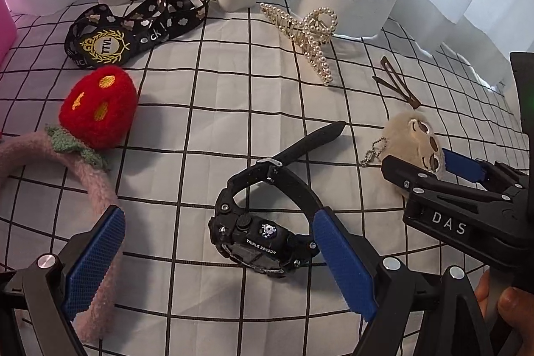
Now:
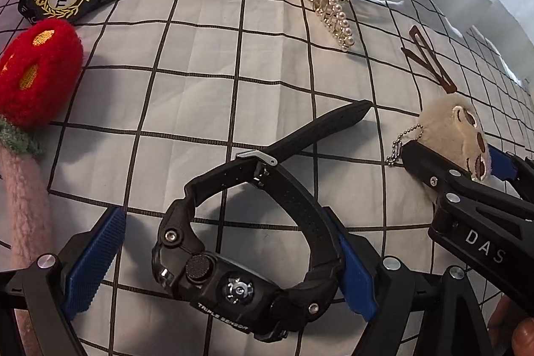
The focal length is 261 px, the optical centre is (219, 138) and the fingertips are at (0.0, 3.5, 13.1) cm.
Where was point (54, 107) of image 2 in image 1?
[121, 134]
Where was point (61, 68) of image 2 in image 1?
[126, 105]
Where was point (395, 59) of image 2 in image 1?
[367, 86]
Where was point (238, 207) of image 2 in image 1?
[258, 198]
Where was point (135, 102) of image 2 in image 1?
[180, 131]
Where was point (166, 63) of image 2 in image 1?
[199, 101]
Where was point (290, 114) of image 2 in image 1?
[289, 135]
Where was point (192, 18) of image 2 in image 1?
[213, 66]
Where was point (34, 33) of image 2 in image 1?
[98, 77]
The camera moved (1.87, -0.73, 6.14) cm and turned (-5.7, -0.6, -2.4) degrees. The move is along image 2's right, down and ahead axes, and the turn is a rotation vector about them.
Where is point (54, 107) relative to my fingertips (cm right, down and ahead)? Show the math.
In image 1: (121, 134)
Lens distortion: too large to triangulate
Depth by eye: about 11.7 cm
Right of the camera: about -8.7 cm
Down from the camera: about -1.6 cm
From the fingertips = (right, down, depth) - fingertips = (-8.7, -1.6, 11.7) - (0.0, 3.5, 13.1) = (-8.7, -5.1, -1.4) cm
Between the fingers? no
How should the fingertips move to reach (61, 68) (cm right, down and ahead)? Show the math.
In image 1: (126, 105)
Lens distortion: too large to triangulate
Depth by eye: about 11.4 cm
Right of the camera: about -8.2 cm
Down from the camera: about -3.6 cm
From the fingertips = (right, down, depth) - fingertips = (-8.2, -3.6, 11.4) - (0.0, 3.5, 13.1) = (-8.2, -7.1, -1.7) cm
Between the fingers? no
